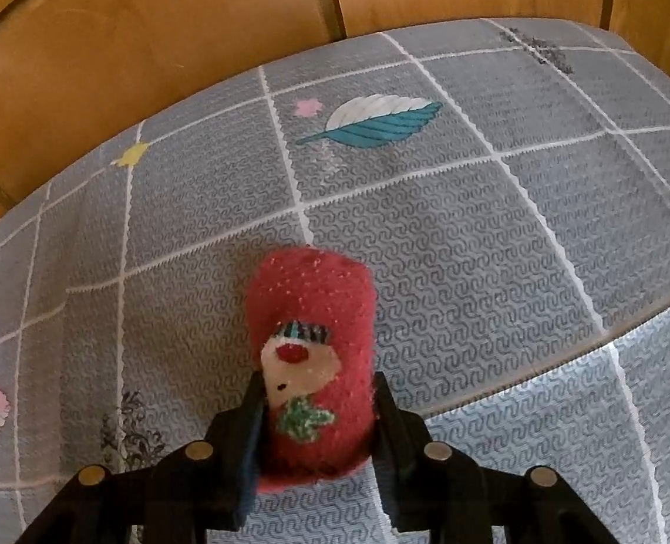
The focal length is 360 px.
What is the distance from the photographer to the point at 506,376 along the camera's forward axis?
0.116 m

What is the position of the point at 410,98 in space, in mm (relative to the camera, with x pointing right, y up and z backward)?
(47, 106, -200)

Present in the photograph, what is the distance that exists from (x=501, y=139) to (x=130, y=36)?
0.284 m

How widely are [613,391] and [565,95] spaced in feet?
0.615

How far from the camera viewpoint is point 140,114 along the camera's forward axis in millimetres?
273

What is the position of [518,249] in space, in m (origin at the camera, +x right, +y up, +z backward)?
(0.078, 0.010, -0.140)

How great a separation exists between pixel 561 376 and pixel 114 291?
21.2 cm

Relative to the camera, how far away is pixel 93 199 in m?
0.211

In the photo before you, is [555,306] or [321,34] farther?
[321,34]

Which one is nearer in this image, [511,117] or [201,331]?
[201,331]

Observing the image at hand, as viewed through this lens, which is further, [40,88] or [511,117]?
[40,88]

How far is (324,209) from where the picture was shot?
168 millimetres

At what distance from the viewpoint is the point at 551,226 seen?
0.468 ft

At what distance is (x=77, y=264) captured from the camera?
0.184 m

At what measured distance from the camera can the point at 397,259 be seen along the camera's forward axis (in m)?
0.148

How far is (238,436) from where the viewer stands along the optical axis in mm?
76

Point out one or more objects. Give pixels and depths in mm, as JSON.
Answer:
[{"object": "grey mat", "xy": [472, 229], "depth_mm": 149}]

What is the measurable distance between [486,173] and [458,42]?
148 millimetres
